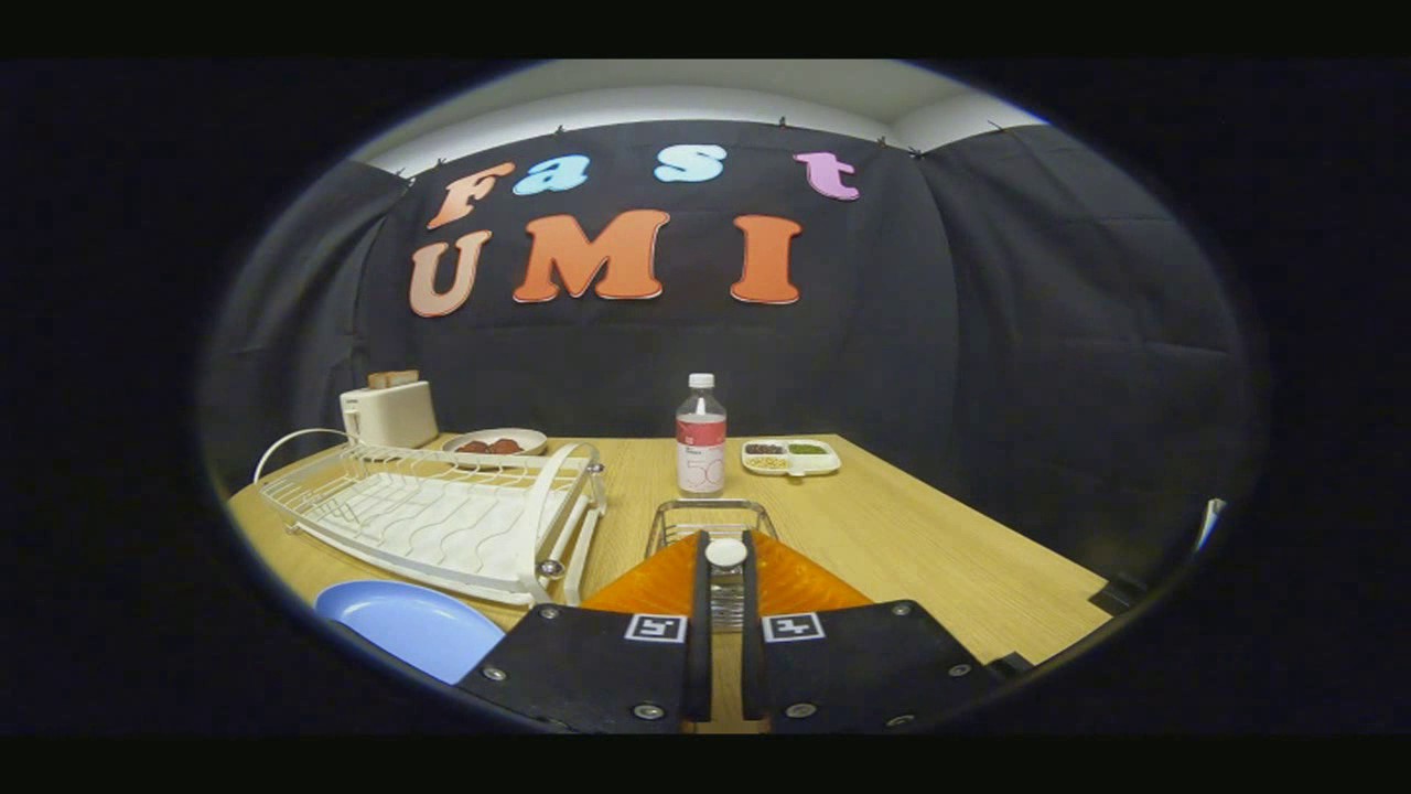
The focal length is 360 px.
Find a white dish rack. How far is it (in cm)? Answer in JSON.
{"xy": [441, 513], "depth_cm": 30.9}
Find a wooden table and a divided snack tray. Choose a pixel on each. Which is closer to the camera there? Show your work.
Wooden table: pixel (926, 551), depth ≈ 29.4 cm
Divided snack tray: pixel (789, 455), depth ≈ 58.9 cm
Comparison: 29.4 < 58.9
Answer: wooden table
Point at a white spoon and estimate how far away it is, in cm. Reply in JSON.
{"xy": [725, 554], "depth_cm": 11.6}
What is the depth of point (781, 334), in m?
0.78
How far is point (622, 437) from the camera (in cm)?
76.3
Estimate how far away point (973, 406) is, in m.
0.76
